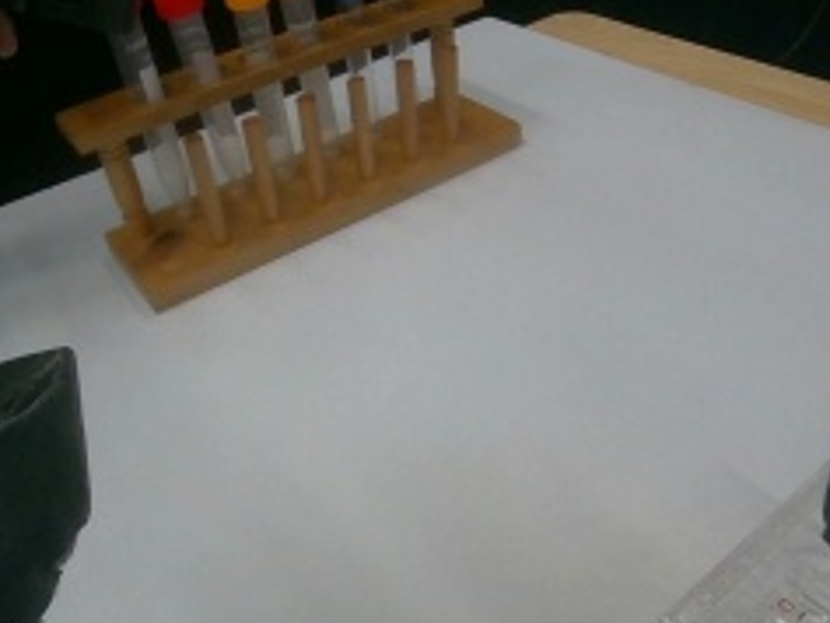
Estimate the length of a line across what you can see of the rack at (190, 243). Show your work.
Physical span ≈ 20.2 cm
Edges: (121, 206), (456, 72)
Apparent span = √((456 - 121)² + (206 - 72)²) = 361 px
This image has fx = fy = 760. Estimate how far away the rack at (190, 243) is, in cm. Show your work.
Distance from the camera = focal length × physical span / apparent span = 760 × 20.2 / 361 = 42.5 cm
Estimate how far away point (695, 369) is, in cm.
31.0
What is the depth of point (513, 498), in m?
0.272
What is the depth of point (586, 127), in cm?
47.0
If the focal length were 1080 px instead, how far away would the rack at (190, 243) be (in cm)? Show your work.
Distance from the camera = focal length × physical span / apparent span = 1080 × 20.2 / 361 = 60.4 cm
